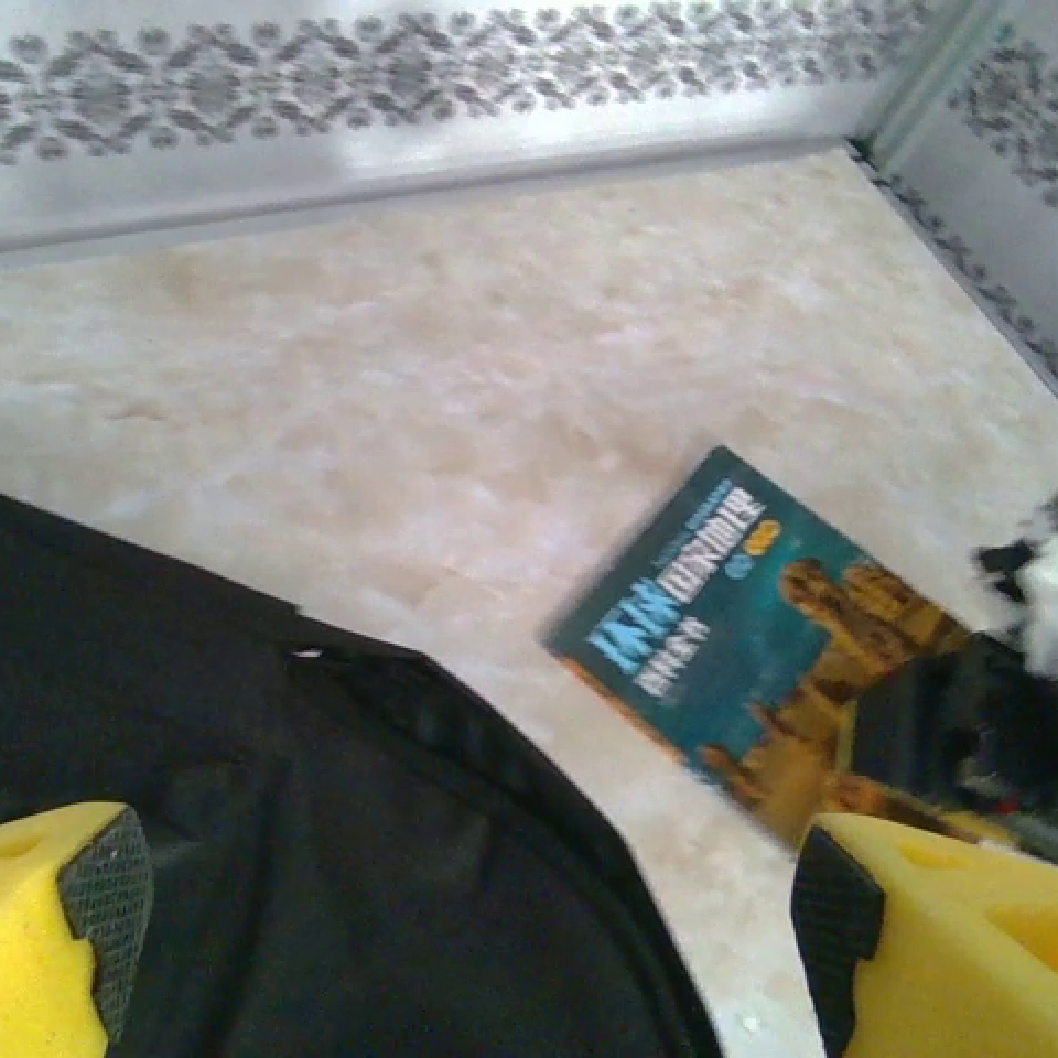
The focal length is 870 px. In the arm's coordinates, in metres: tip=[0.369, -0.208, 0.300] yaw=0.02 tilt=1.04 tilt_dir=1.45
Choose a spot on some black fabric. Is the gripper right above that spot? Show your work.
Black fabric: at (386, 880)
Going straight down, the gripper lands at: (314, 996)
Error right in the image ≈ 0.020 m
Error up in the image ≈ 0.034 m
Image right, in the arm's axes = (cos(yaw), sin(yaw)) = (cos(0.02), sin(0.02)) = (1.000, 0.020)
Image up, in the arm's axes = (-sin(yaw), cos(yaw)) = (-0.020, 1.000)
Move = error right × image right + error up × image up = 0.020 × (1.000, 0.020) + 0.034 × (-0.020, 1.000) = (0.019, 0.034) m
New position = tip + move = (0.369, -0.208) + (0.019, 0.034) = (0.388, -0.174) m
Distance to move = √(0.019² + 0.034²) = 0.039 m
Lined up (within 0.02 m)? 0.039 ≥ 0.02, so no
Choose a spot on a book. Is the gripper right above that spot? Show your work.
Book: at (735, 629)
Going straight down, the gripper lands at: (314, 996)
Error right in the image ≈ 0.207 m
Error up in the image ≈ 0.181 m
Image right, in the arm's axes = (cos(yaw), sin(yaw)) = (cos(0.02), sin(0.02)) = (1.000, 0.020)
Image up, in the arm's axes = (-sin(yaw), cos(yaw)) = (-0.020, 1.000)
Move = error right × image right + error up × image up = 0.207 × (1.000, 0.020) + 0.181 × (-0.020, 1.000) = (0.203, 0.185) m
New position = tip + move = (0.369, -0.208) + (0.203, 0.185) = (0.572, -0.023) m
Distance to move = √(0.203² + 0.185²) = 0.275 m
Lined up (within 0.02 m)? 0.275 ≥ 0.02, so no
